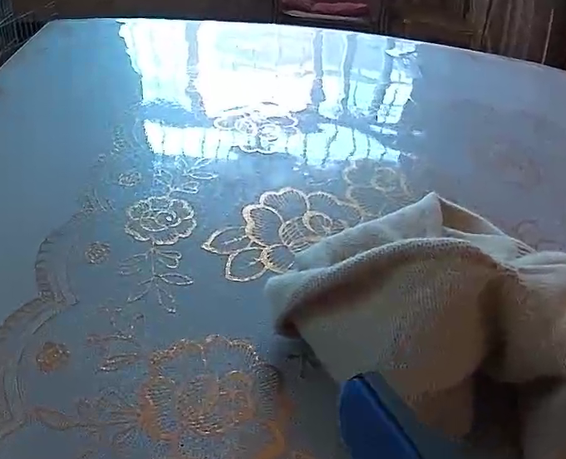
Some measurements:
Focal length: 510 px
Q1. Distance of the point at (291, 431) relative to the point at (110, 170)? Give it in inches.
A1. About 10.4 inches, straight-line.

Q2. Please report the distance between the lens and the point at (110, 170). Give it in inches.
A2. Its depth is about 16.0 inches.

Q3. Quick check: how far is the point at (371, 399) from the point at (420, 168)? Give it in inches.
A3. About 15.1 inches.

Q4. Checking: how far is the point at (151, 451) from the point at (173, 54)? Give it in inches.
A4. Somewhere around 19.5 inches.

